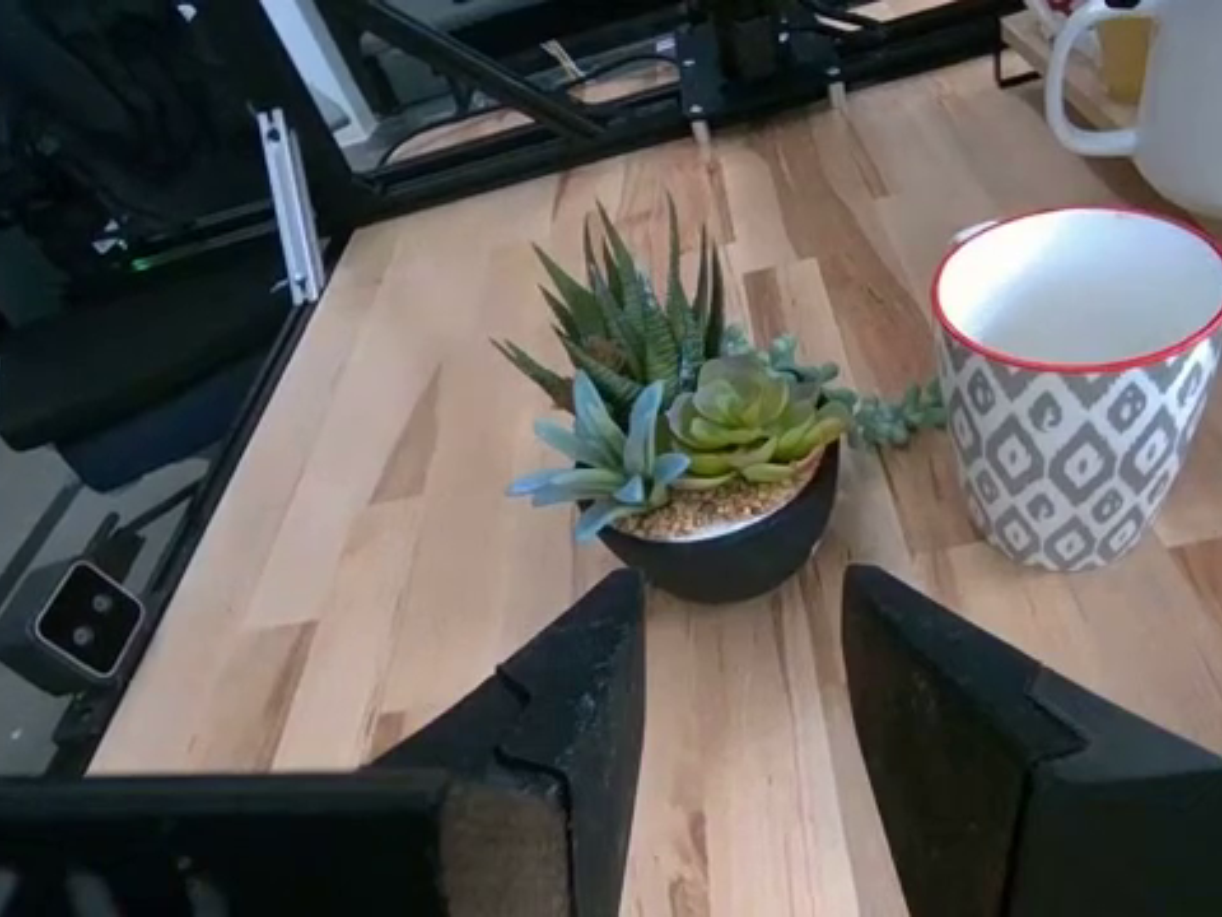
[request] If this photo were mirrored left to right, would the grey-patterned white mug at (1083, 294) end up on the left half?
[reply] Yes.
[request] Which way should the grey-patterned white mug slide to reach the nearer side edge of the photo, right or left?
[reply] Right.
